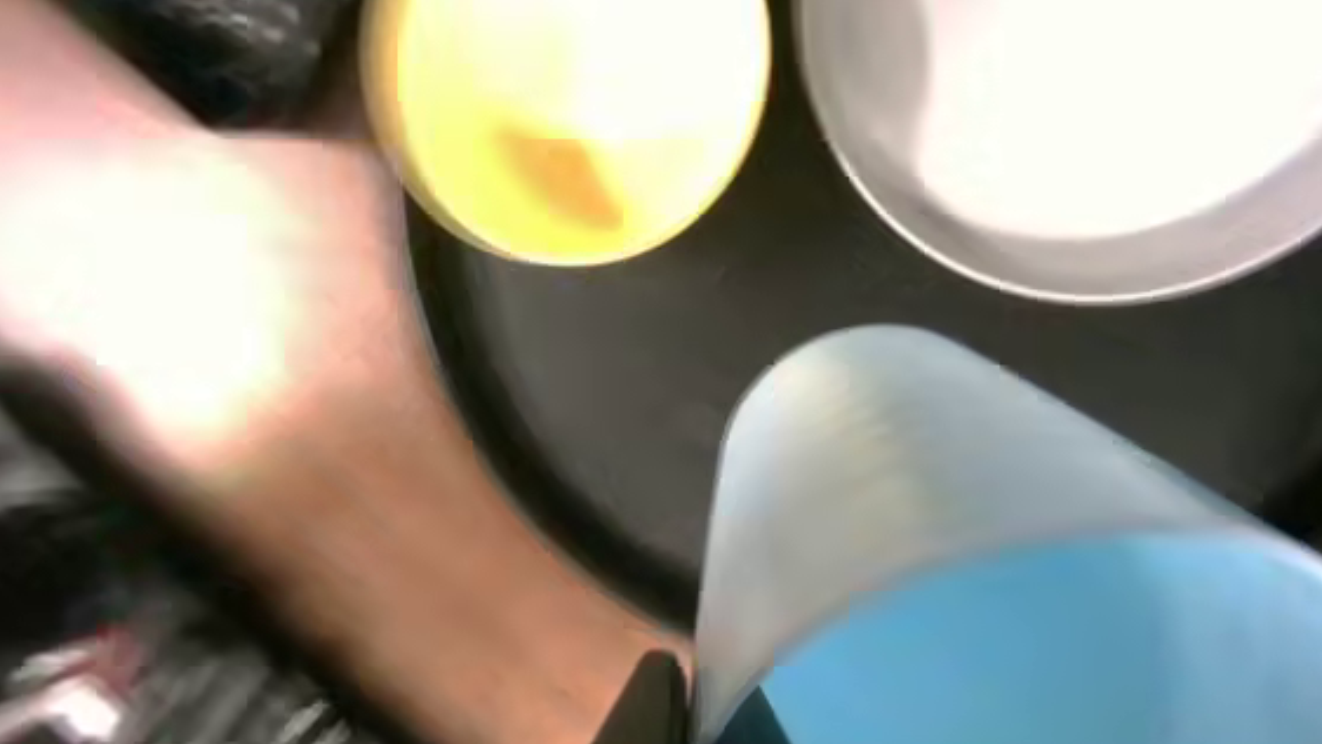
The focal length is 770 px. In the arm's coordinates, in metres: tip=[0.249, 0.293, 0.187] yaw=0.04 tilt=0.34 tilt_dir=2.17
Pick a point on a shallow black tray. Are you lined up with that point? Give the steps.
Shallow black tray: at (1271, 377)
Where the gripper would land: (793, 429)
Gap right in the image ~ 0.160 m
Gap up in the image ~ 0.024 m
Image right, in the arm's axes = (cos(yaw), sin(yaw)) = (cos(0.04), sin(0.04)) = (0.999, 0.040)
Image up, in the arm's axes = (-sin(yaw), cos(yaw)) = (-0.040, 0.999)
Move = gap right * image right + gap up * image up = 0.160 * (0.999, 0.040) + 0.024 * (-0.040, 0.999) = (0.159, 0.030) m
New position = tip + move = (0.249, 0.293) + (0.159, 0.030) = (0.408, 0.323) m
Length of the move = sqrt(0.159**2 + 0.030**2) = 0.162 m
Lined up (within 0.02 m)? 0.162 >= 0.02, so no
